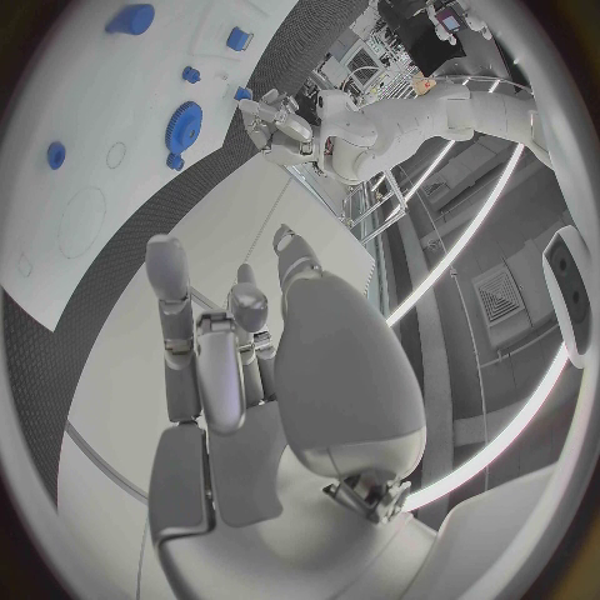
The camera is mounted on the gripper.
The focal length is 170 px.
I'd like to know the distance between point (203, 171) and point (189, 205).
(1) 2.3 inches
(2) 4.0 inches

(1)

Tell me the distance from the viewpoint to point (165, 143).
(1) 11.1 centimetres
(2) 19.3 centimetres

(1)

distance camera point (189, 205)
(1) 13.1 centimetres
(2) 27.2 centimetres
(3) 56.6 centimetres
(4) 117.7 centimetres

(2)

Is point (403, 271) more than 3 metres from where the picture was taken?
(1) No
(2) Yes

(1)

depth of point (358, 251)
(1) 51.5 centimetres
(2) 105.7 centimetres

(2)

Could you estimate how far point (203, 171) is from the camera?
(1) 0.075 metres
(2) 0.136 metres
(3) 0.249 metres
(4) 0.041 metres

(3)

